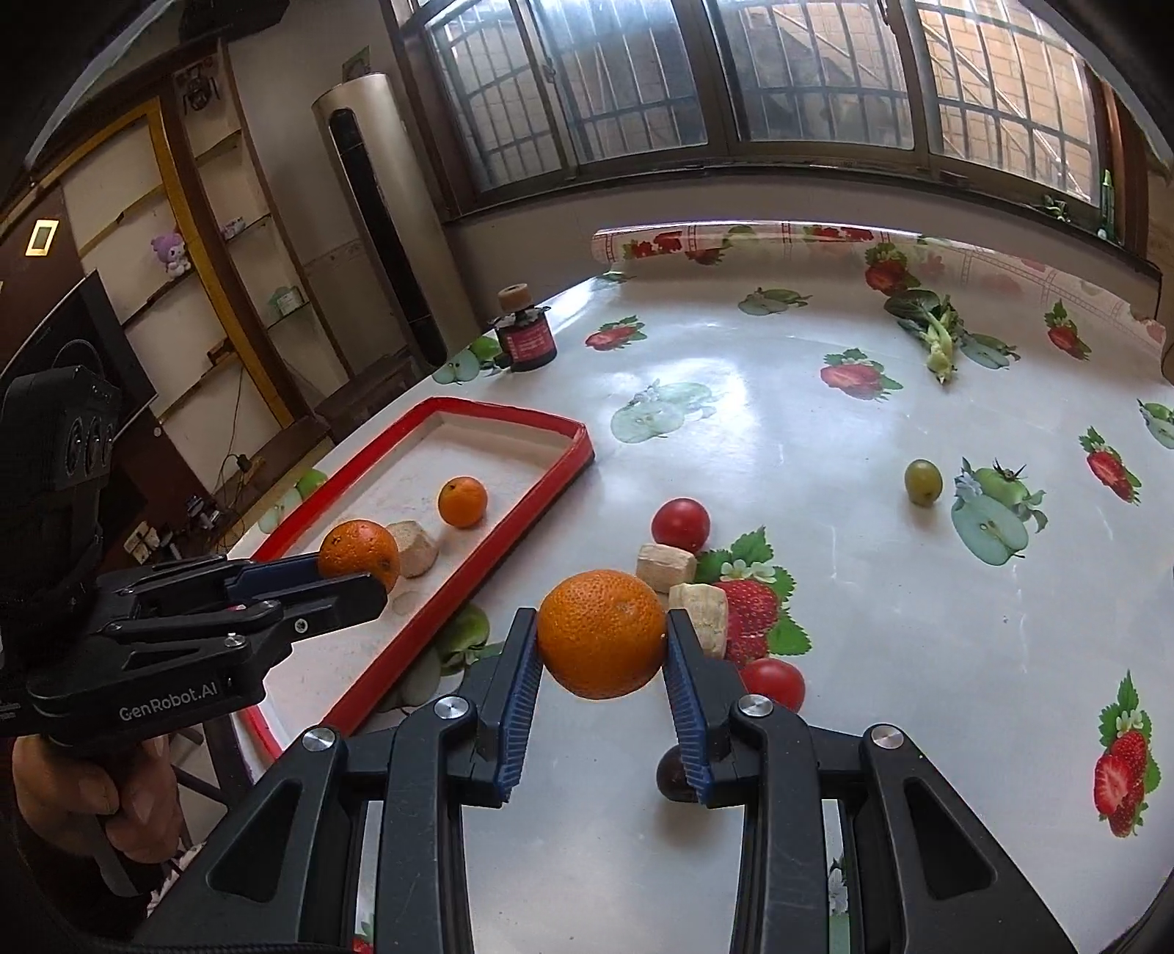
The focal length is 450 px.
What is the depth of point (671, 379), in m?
0.39
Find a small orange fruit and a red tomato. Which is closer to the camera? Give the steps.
Small orange fruit: pixel (601, 624), depth ≈ 10.7 cm
Red tomato: pixel (682, 521), depth ≈ 23.8 cm
Compare the depths: 10.7 < 23.8
Answer: small orange fruit
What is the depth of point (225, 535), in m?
1.31
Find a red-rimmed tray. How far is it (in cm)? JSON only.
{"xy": [527, 455], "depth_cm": 35.4}
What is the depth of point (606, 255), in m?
0.57
